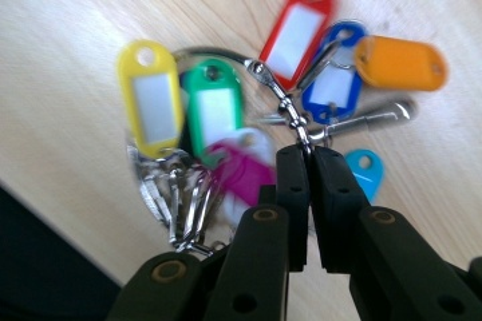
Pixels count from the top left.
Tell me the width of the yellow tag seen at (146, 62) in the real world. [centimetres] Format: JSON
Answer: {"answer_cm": 2.0}
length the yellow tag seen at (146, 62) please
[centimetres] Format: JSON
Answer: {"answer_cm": 4.6}
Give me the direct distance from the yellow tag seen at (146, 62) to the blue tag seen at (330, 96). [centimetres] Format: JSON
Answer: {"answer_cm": 7.6}
